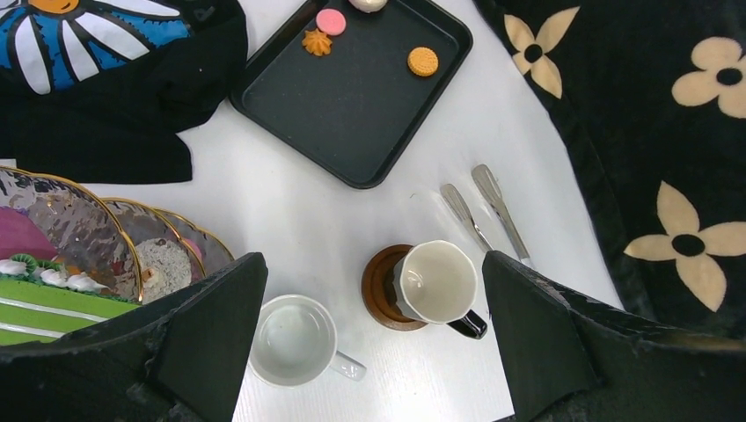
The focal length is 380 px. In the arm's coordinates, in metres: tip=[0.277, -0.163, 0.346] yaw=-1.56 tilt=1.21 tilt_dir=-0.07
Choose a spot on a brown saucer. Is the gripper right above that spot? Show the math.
Brown saucer: pixel (379, 296)
Where the gripper would land: (322, 307)
Error right in the picture ~ 0.075 m
Error up in the picture ~ 0.018 m
Picture right, in the arm's axes = (cos(yaw), sin(yaw)) = (cos(-1.56), sin(-1.56)) = (0.011, -1.000)
Picture up, in the arm's axes = (-sin(yaw), cos(yaw)) = (1.000, 0.011)
Move = error right * picture right + error up * picture up = 0.075 * (0.011, -1.000) + 0.018 * (1.000, 0.011) = (0.019, -0.075) m
Goal = tip + move = (0.277, -0.163) + (0.019, -0.075) = (0.296, -0.238) m
Distance to move = sqrt(0.019**2 + (-0.075)**2) = 0.077 m
Lined up (within 0.02 m)? 0.077 >= 0.02, so no
